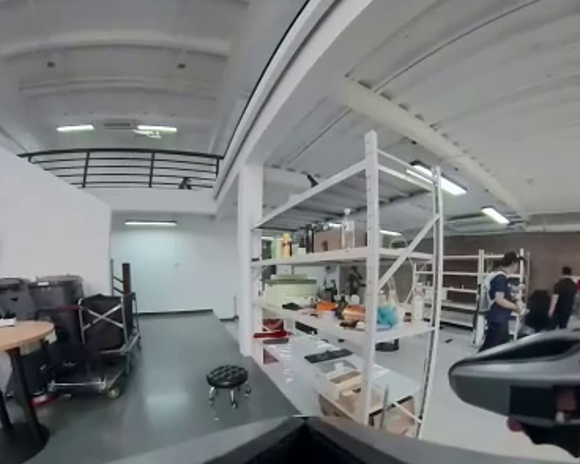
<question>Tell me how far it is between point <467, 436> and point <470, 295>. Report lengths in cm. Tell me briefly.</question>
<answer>Straight-line distance, point <467, 436> to point <470, 295>: 444 centimetres.</answer>
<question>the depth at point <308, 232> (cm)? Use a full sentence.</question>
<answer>From the lens, point <308, 232> is about 160 centimetres away.</answer>
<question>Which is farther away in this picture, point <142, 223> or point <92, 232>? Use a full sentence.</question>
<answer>When point <142, 223> and point <92, 232> are compared by camera distance, the farther is point <142, 223>.</answer>
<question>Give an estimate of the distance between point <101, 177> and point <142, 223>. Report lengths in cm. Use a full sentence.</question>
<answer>In the real scene, point <101, 177> and point <142, 223> are separated by 127 centimetres, point to point.</answer>
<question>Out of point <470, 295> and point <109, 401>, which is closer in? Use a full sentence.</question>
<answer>Between point <109, 401> and point <470, 295>, the nearer to the camera turns out to be point <109, 401>.</answer>
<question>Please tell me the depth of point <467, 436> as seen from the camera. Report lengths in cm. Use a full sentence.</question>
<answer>Point <467, 436> lies at roughly 119 centimetres from the camera.</answer>
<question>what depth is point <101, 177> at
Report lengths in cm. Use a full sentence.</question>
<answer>The depth at point <101, 177> is 430 centimetres.</answer>
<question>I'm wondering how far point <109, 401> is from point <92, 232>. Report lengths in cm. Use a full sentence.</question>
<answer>Between point <92, 232> and point <109, 401>, the distance is 230 centimetres.</answer>
